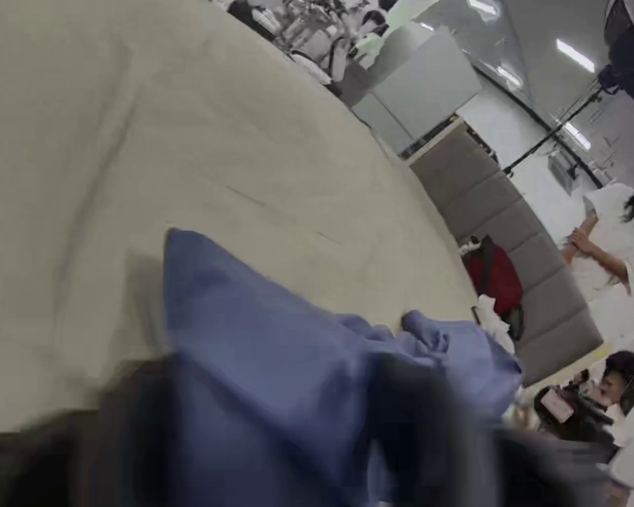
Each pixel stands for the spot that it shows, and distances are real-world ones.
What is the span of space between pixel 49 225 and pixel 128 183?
49 mm

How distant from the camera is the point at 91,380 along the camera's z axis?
68 mm

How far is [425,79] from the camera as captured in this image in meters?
2.661

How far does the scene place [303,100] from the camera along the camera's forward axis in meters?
0.496

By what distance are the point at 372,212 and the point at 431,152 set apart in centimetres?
106.1

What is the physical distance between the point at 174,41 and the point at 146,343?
0.340m

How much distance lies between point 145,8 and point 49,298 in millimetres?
414

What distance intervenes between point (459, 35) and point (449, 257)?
7.888 meters

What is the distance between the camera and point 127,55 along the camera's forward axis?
162 millimetres

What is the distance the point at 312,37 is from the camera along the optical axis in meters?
2.828

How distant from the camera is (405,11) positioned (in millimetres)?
2610

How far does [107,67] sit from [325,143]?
1.107 ft

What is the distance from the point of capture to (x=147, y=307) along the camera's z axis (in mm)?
99

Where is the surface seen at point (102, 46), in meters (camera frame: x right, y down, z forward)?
(-0.174, -0.171, 0.142)

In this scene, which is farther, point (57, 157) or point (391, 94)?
point (391, 94)

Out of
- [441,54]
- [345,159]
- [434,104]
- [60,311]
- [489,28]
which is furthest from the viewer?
[489,28]

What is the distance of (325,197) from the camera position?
296 millimetres

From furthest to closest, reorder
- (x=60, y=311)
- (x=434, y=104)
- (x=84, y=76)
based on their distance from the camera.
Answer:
1. (x=434, y=104)
2. (x=84, y=76)
3. (x=60, y=311)

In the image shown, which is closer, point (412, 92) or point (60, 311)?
point (60, 311)

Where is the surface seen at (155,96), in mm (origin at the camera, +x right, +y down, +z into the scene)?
(-120, -118, 166)

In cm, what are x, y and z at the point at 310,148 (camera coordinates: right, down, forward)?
(-0.7, -13.8, 35.4)

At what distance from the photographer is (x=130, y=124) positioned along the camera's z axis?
0.135m

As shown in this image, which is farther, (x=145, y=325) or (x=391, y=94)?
(x=391, y=94)
